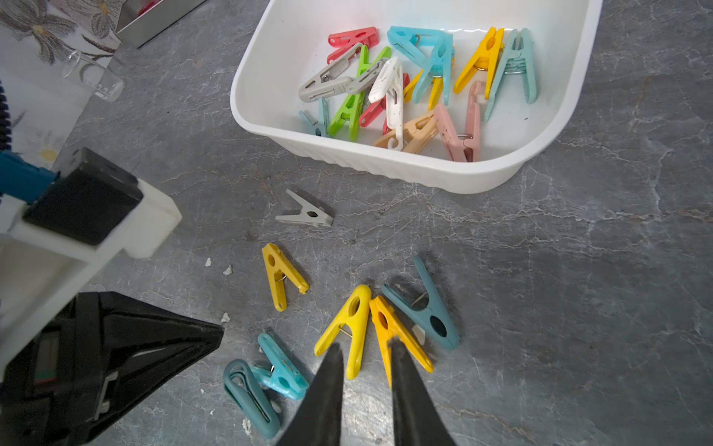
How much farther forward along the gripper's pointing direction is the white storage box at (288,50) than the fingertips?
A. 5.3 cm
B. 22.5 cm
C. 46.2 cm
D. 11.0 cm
B. 22.5 cm
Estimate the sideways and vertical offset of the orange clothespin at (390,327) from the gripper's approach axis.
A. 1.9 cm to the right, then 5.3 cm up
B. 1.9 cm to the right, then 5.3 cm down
B. 1.9 cm to the right, then 5.3 cm down
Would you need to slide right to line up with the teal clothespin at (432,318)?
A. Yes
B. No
A. Yes
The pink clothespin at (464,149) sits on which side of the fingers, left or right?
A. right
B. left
A. right
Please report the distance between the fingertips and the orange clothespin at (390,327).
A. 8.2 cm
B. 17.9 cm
A. 8.2 cm
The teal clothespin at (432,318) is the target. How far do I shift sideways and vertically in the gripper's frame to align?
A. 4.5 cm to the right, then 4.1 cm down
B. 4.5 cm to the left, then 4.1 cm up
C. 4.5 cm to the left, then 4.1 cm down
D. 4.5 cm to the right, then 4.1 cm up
A. 4.5 cm to the right, then 4.1 cm down
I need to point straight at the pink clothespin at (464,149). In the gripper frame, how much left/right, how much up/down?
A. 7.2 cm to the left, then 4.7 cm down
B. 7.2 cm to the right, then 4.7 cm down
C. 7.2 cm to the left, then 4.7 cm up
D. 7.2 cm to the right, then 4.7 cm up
D. 7.2 cm to the right, then 4.7 cm up
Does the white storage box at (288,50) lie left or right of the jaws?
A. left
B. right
A. left
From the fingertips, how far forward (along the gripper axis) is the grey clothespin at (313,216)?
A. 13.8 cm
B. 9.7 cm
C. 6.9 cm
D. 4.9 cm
A. 13.8 cm
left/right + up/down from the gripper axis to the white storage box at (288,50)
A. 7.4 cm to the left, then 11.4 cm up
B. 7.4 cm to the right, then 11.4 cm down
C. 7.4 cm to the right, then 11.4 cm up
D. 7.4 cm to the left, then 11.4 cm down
A. 7.4 cm to the left, then 11.4 cm up
